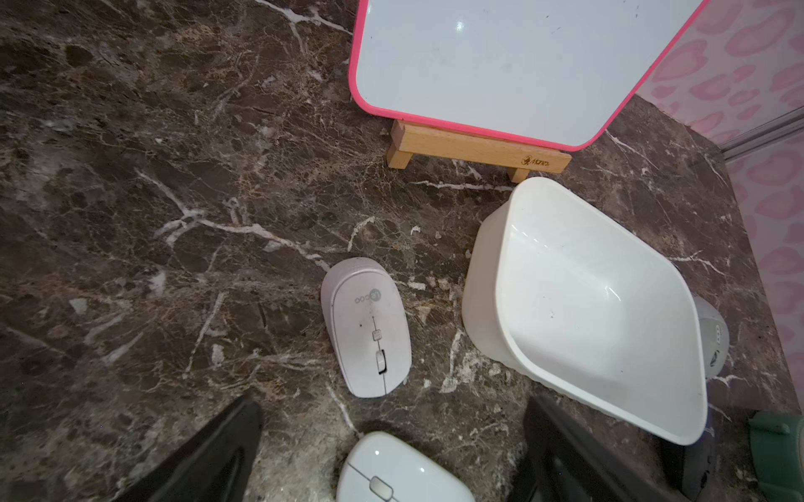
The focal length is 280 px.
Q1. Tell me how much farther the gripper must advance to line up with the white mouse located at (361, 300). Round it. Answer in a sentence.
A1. Moving straight along its axis, the tool tip reaches the level of the white mouse located at (361, 300) after 10 cm.

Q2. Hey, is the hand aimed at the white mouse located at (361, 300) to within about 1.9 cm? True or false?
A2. false

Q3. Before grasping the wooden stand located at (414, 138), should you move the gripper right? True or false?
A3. true

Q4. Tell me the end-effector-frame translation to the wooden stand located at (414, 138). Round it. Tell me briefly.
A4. It's 2 cm right, 6 cm up and 18 cm forward.

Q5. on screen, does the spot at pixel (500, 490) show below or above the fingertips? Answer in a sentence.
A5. The spot at pixel (500, 490) appears below the fingertips in the picture.

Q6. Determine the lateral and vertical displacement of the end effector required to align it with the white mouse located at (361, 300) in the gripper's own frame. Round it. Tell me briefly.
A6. Shift 2 cm left and 3 cm down.

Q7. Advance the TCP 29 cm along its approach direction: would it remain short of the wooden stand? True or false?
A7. false

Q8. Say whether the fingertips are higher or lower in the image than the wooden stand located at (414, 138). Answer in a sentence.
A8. In the image, the fingertips appear lower than the wooden stand located at (414, 138).

